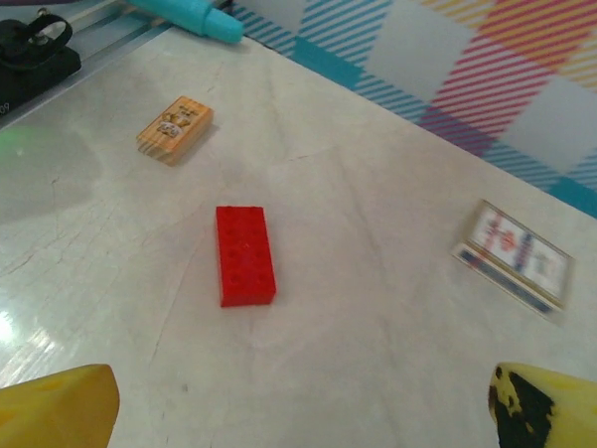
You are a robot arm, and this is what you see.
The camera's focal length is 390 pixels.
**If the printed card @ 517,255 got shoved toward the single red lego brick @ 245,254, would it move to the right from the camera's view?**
no

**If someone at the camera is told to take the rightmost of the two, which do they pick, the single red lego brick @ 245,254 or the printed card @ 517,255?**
the printed card

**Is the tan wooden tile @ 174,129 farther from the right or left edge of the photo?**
right

